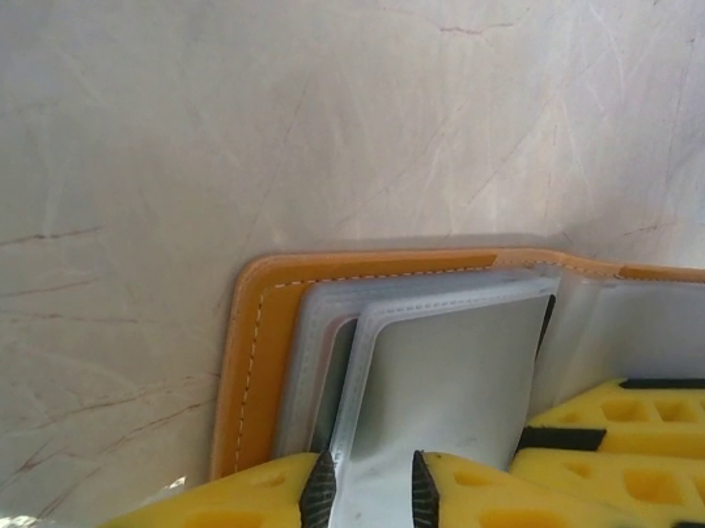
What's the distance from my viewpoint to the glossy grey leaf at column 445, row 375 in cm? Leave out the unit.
9.8
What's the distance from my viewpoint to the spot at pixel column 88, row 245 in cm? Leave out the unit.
6.1
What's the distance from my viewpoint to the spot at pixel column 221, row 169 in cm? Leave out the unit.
6.7
